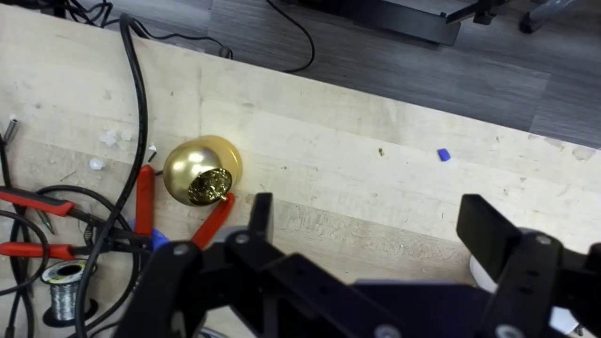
Query: Give me the range from the camera to the surface at (425,38). Answer in centimeters.
Result: 116.1
Query: Estimate how far from the lens the surface at (499,128) is. Answer in centimeters.
Result: 35.9
Query: Where along the depth axis is the surface at (213,77), counting from the camera? Answer in centimeters.
Result: 36.3
Query: Is the surface at (330,80) in front of the surface at (503,241), as seen from the camera? True or false?
Result: false
Query: Determine whether the surface at (353,43) is positioned at a distance of less than 70 cm from the camera. True or false?
Result: false
Query: Estimate the camera's range to the surface at (197,57). Answer in centimeters.
Result: 35.9
Query: Determine the distance from the surface at (503,241) to the surface at (213,77). Answer in centimeters.
Result: 31.5
